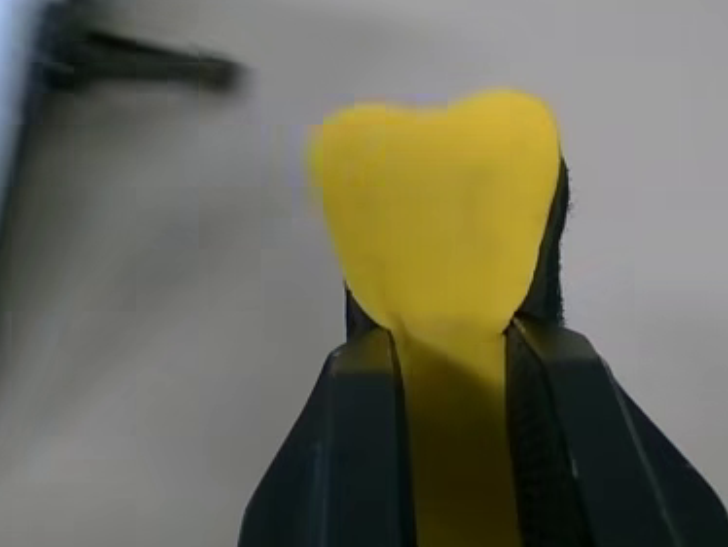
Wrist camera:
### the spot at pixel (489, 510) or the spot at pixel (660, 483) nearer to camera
Between the spot at pixel (660, 483) and the spot at pixel (489, 510), the nearer to the camera turns out to be the spot at pixel (660, 483).

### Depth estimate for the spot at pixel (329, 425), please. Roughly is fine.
Measured from the camera, the spot at pixel (329, 425) is 0.07 metres away.

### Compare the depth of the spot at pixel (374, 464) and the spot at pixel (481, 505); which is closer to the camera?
Between the spot at pixel (481, 505) and the spot at pixel (374, 464), the nearer to the camera turns out to be the spot at pixel (374, 464).

